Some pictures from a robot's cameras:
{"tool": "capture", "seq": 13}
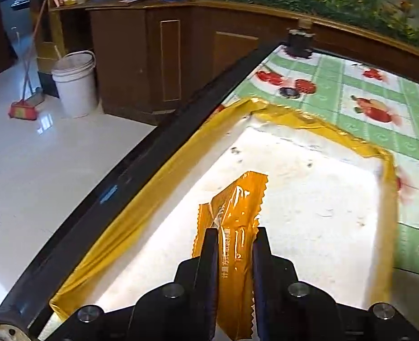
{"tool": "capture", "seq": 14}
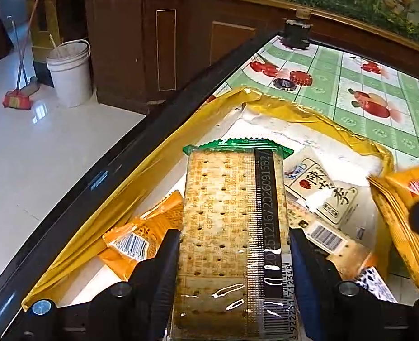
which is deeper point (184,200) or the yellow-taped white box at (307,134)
yellow-taped white box at (307,134)
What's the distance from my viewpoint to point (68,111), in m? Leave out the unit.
1.661
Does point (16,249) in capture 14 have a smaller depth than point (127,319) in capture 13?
no
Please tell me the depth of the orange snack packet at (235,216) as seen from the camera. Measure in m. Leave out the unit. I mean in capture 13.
0.108
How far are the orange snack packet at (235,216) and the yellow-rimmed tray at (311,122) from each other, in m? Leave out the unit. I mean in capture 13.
0.229
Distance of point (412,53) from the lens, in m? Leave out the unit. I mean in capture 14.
0.924
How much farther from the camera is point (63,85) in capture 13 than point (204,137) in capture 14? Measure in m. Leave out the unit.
1.323
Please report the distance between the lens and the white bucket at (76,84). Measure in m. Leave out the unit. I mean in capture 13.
1.591
